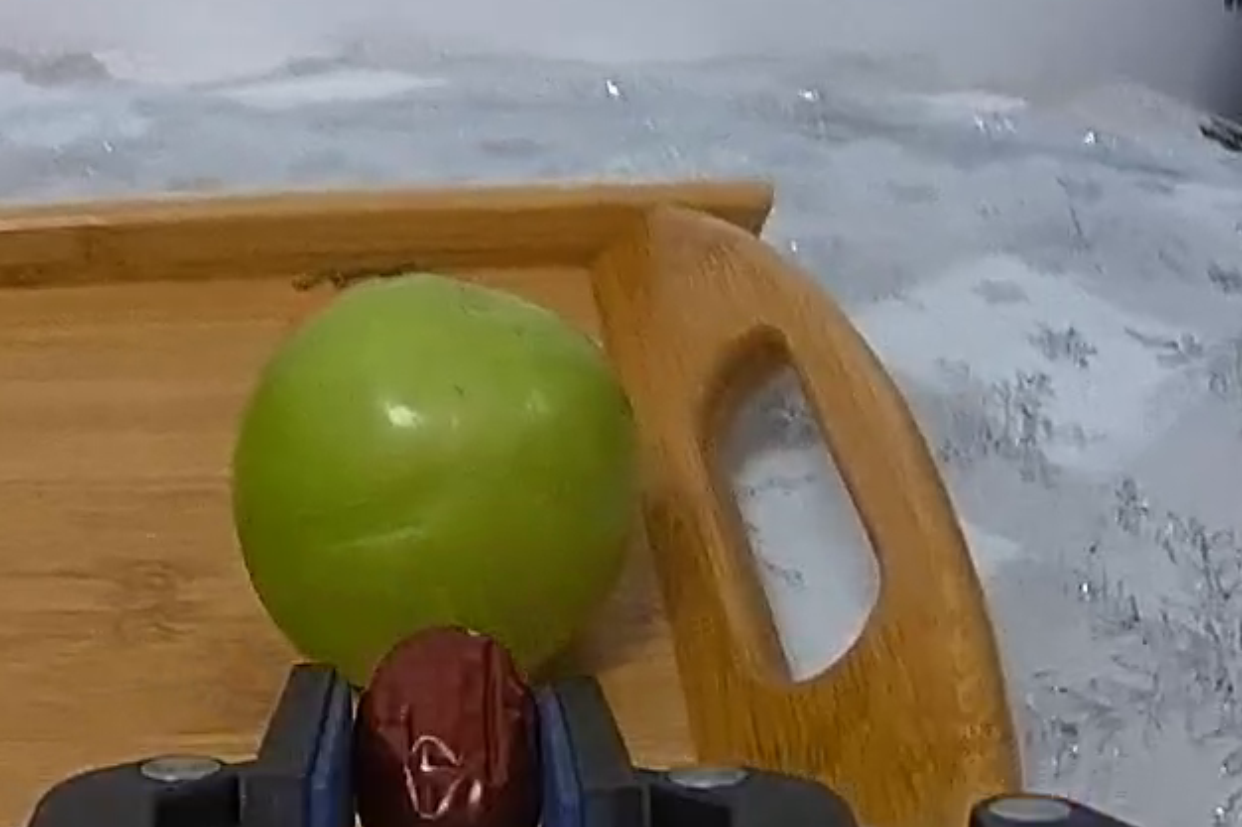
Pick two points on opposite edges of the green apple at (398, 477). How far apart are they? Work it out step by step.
Actual size ≈ 5.6 cm
Endpoints: (233, 489), (635, 461)
Apparent size = √((635 - 233)² + (489 - 461)²) = 403 px
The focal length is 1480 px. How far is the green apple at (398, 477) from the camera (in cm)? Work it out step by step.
Depth = focal length · actual size / apparent size = 1480 · 5.6 / 403 = 20.6 cm
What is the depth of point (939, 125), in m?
0.478
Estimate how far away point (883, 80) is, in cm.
55.7
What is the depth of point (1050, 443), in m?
0.285
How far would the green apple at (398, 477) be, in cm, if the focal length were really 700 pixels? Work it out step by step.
Depth = focal length · actual size / apparent size = 700 · 5.6 / 403 = 9.7 cm
